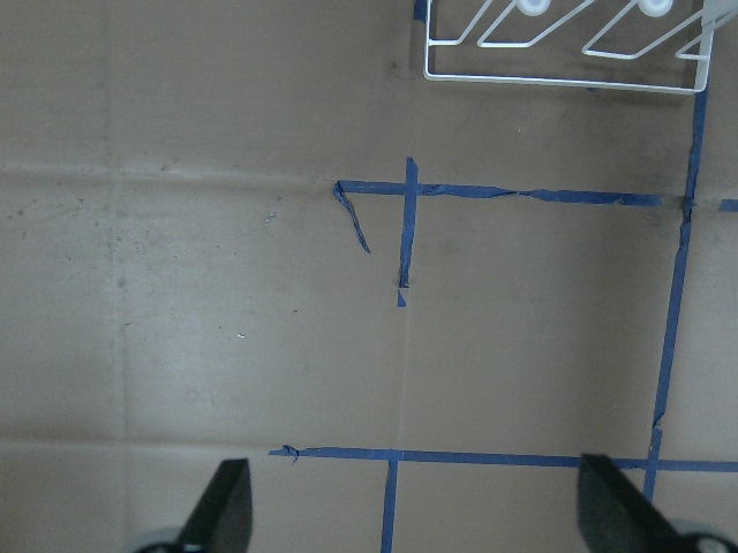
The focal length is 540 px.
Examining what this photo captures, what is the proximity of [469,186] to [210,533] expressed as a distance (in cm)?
38.3

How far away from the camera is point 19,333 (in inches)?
18.46

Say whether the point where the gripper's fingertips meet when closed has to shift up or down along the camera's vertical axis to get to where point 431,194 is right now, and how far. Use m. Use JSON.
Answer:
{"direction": "up", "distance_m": 0.127}

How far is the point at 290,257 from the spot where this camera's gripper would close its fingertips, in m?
0.32

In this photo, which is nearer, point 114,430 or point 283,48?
point 283,48

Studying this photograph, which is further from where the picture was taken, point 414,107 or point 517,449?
point 517,449

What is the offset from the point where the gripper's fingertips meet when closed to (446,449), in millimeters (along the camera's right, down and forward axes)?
(57, 101, 329)

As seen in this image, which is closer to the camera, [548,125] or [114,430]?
[548,125]

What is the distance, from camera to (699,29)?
1.423ft

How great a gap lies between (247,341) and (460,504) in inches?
9.73

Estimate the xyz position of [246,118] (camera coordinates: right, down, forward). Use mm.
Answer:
(-103, -131, 442)

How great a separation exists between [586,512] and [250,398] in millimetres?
381

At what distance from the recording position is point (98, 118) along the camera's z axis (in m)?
0.44

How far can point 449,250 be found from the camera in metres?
0.46

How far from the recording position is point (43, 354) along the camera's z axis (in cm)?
47.2

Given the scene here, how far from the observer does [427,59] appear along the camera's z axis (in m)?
0.43

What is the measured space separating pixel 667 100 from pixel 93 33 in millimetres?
472

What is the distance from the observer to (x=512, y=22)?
43.0cm

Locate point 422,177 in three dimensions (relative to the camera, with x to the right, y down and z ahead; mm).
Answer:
(43, -83, 451)

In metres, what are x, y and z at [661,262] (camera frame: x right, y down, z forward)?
(0.251, -0.013, 0.465)

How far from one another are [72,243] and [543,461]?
45.9 cm

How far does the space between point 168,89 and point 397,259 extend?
0.23 m

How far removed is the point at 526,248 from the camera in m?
0.46

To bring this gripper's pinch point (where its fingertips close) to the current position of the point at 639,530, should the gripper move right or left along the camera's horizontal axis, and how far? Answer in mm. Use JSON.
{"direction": "right", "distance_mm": 44}

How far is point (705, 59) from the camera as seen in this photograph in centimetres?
43.3
